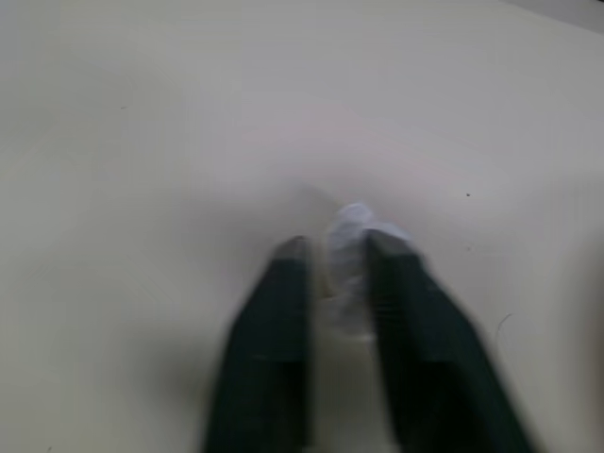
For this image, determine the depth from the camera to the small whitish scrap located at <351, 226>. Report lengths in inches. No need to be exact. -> Close to 4 inches.
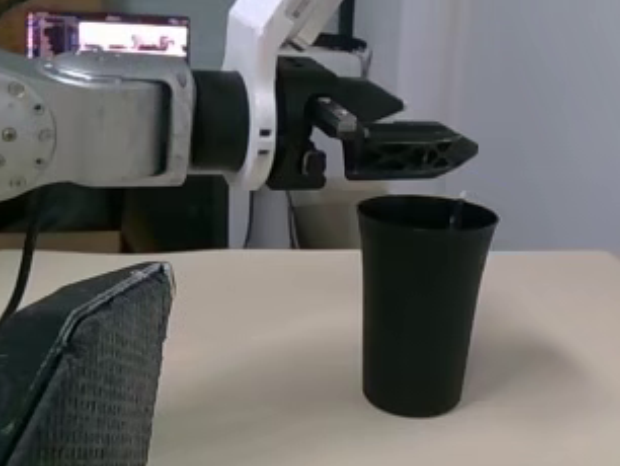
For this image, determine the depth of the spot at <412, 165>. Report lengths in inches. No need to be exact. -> Close to 16 inches.
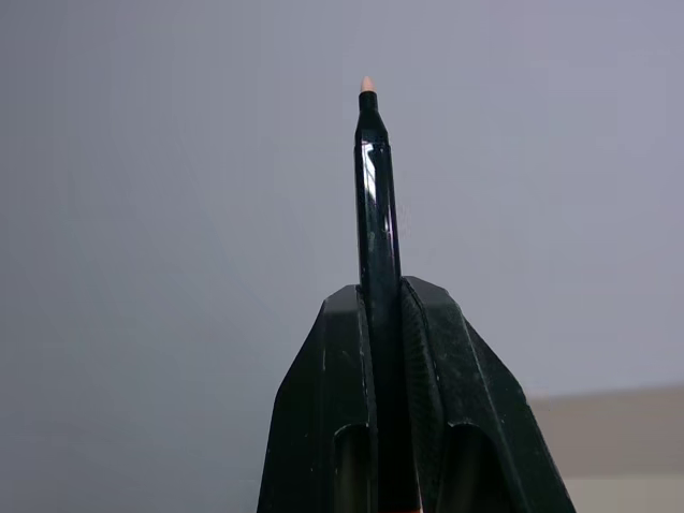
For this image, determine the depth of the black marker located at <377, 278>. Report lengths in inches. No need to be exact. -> Close to 4 inches.
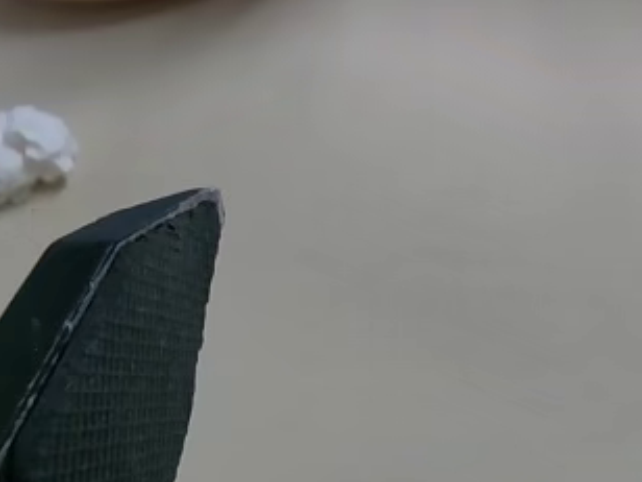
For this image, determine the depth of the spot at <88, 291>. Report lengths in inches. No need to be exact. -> Close to 3 inches.
